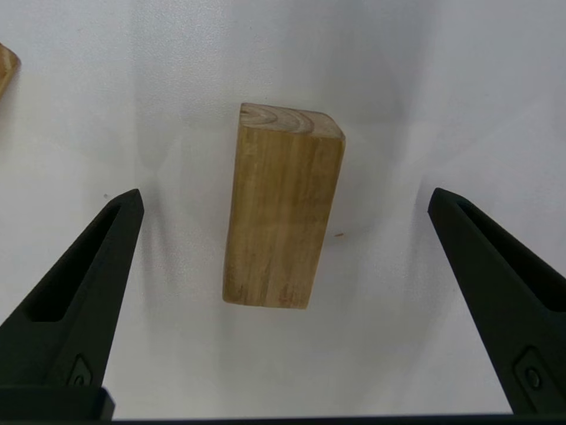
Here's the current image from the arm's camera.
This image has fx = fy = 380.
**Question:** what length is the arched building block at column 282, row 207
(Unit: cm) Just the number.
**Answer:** 6.5

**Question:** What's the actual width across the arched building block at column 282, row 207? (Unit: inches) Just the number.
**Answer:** 1.1

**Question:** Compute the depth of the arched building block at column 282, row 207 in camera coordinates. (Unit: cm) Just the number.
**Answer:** 11.0

